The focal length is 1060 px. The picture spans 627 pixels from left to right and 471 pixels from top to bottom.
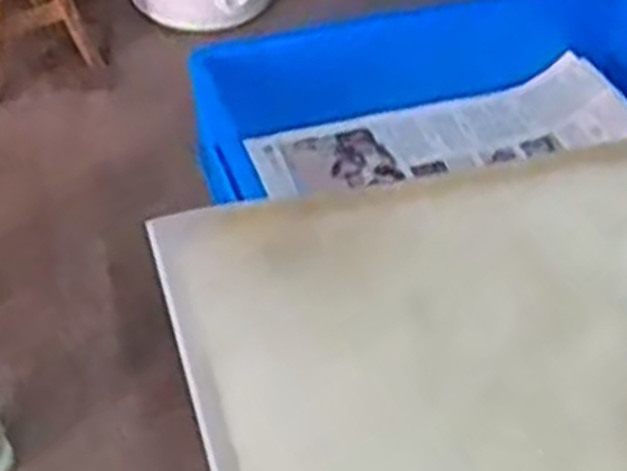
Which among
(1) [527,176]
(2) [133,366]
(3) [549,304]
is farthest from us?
(2) [133,366]

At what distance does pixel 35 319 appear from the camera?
154.7 centimetres

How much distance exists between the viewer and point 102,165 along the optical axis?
5.944 feet

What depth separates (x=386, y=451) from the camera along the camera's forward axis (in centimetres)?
49.7

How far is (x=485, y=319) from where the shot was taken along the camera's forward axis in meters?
0.556

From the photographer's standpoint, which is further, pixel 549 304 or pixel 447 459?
pixel 549 304

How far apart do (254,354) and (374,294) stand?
7.8 cm

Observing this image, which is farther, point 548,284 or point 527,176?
point 527,176

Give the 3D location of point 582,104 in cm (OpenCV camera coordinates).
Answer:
(27.9, -13.6, 108.8)

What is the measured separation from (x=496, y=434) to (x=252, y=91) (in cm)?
59.5

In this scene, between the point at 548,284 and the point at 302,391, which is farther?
the point at 548,284

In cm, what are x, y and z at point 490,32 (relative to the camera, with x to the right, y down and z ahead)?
(18.5, -21.2, 110.1)

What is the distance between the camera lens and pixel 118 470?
1.352m

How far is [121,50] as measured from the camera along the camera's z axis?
199.8 cm

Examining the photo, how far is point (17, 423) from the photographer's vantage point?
4.552 feet

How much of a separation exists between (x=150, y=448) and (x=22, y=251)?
45.7cm

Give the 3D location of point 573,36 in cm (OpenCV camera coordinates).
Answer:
(27.8, -21.2, 112.5)

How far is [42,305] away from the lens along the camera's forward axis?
1.574 m

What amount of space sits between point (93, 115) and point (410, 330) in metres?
1.449

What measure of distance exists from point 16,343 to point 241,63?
0.677 meters

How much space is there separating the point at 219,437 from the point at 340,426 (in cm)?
5.7

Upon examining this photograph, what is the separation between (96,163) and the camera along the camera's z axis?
1819 millimetres

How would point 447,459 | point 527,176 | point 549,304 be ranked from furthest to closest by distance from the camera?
point 527,176 > point 549,304 > point 447,459
